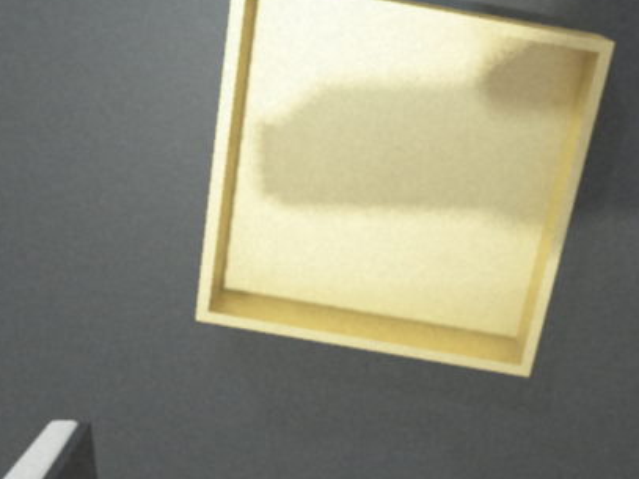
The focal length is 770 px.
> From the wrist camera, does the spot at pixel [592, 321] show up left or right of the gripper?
Right
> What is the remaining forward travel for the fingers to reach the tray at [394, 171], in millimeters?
125 mm
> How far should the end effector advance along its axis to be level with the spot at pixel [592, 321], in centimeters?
12.6 cm
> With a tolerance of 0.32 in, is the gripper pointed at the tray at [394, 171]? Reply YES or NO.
NO
